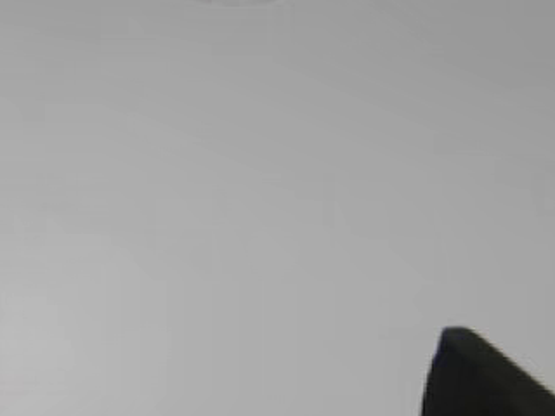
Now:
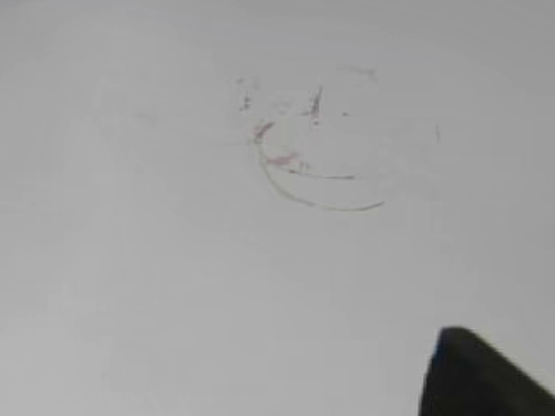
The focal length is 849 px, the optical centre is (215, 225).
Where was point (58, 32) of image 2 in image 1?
out of view
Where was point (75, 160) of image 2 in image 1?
out of view
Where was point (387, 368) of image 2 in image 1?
[300, 178]
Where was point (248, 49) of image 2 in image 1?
out of view
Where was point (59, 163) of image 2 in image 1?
out of view
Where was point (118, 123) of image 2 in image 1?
out of view
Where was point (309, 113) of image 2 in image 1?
out of view
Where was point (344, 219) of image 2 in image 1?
[246, 12]
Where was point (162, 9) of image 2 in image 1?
out of view
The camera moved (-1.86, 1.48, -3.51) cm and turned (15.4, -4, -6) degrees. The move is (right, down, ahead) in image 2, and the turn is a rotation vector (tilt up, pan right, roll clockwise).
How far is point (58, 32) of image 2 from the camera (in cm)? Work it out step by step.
Match in image 1: out of view, so can't triangulate
Depth by eye ≈ 50.6 cm
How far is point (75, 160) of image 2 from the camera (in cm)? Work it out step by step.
Match in image 1: out of view, so can't triangulate
Depth by eye ≈ 43.8 cm
